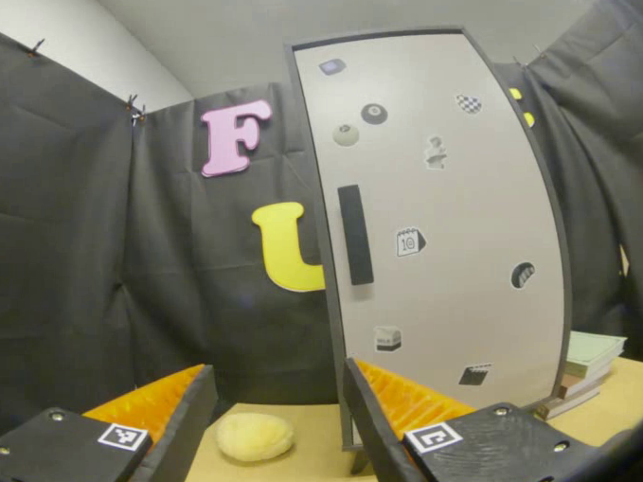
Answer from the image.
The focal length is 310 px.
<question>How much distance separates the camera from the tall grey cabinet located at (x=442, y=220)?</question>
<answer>17 inches</answer>
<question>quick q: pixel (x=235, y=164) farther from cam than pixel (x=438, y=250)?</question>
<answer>yes</answer>
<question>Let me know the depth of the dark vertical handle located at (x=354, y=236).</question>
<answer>18 inches</answer>
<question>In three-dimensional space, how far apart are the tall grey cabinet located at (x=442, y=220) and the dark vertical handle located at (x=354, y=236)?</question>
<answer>6 inches</answer>
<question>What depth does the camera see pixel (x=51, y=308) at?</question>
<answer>24 inches</answer>
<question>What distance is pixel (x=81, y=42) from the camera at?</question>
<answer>37 inches</answer>
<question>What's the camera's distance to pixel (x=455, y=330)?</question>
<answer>16 inches</answer>
